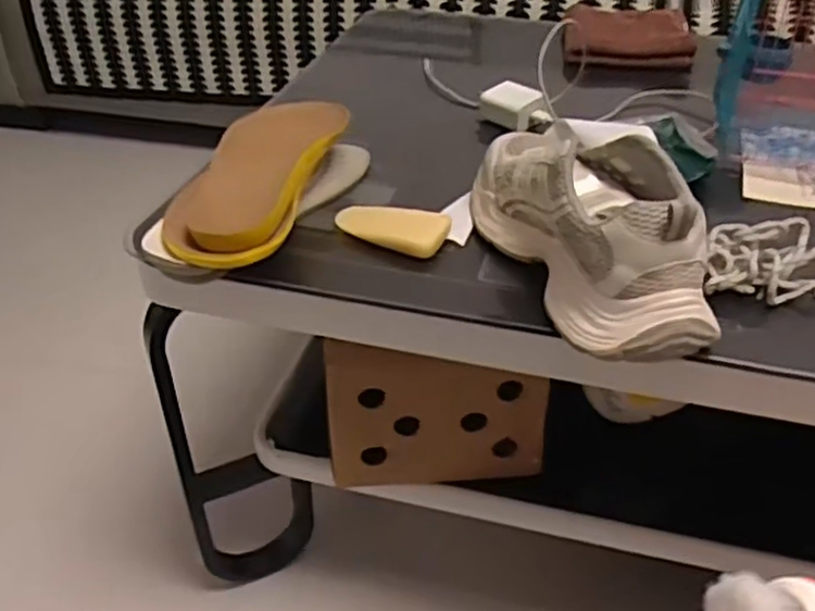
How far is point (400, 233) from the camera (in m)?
0.60
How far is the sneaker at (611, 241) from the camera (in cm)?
54.1
